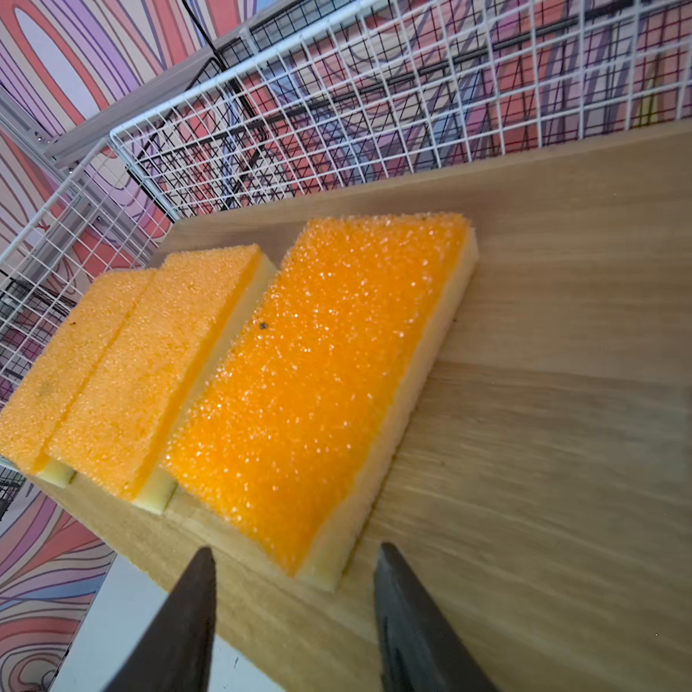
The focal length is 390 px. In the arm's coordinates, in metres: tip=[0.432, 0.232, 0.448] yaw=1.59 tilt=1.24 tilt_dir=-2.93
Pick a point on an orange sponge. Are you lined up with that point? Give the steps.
Orange sponge: at (282, 448)
Going straight down, the gripper lands at: (288, 568)
Error right in the picture ≈ 0.000 m
Error up in the picture ≈ 0.029 m
Picture right, in the arm's axes = (cos(yaw), sin(yaw)) = (cos(1.59), sin(1.59)) = (-0.019, 1.000)
Picture up, in the arm's axes = (-sin(yaw), cos(yaw)) = (-1.000, -0.019)
Move = error right × picture right + error up × picture up = 0.000 × (-0.019, 1.000) + 0.029 × (-1.000, -0.019) = (-0.029, -0.001) m
Target = tip + move = (0.432, 0.232) + (-0.029, -0.001) = (0.403, 0.231) m
Length of the move = √((-0.029)² + (-0.001)²) = 0.029 m
Lined up (within 0.02 m)? 0.029 ≥ 0.02, so no
